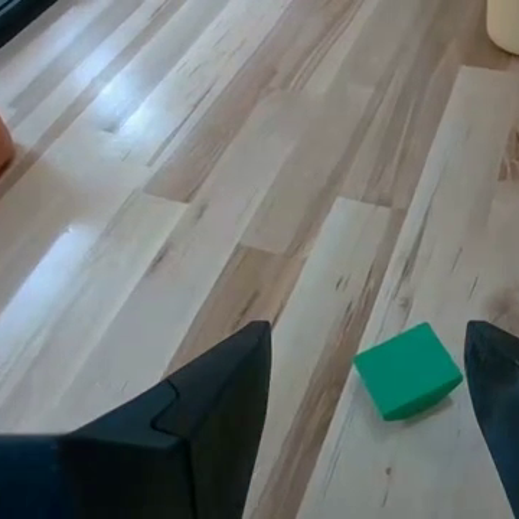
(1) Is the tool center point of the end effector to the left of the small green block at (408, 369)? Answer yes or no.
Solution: Yes.
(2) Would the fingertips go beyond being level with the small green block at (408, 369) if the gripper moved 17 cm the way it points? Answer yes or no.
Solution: Yes.
